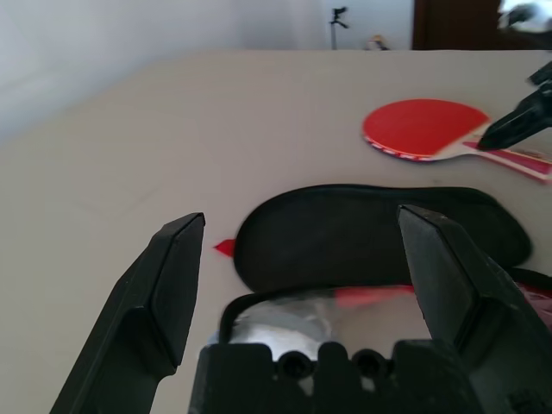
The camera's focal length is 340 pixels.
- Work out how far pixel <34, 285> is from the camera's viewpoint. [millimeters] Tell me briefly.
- The camera is separated from pixel <34, 285> by 390 mm.
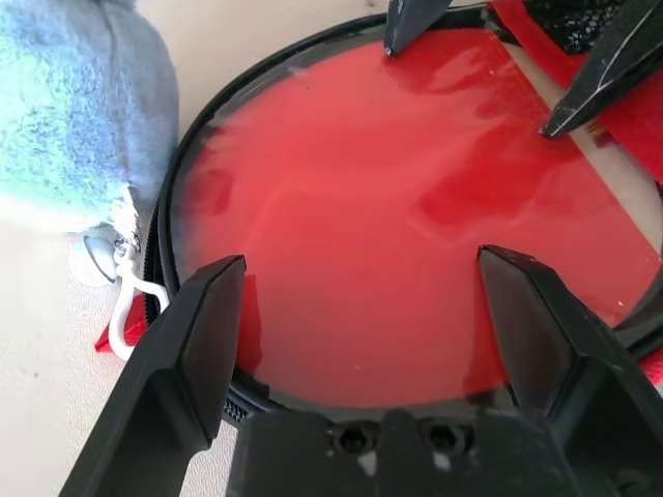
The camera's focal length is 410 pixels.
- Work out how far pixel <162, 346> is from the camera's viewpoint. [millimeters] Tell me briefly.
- The camera is separated from pixel <162, 346> by 83 mm.
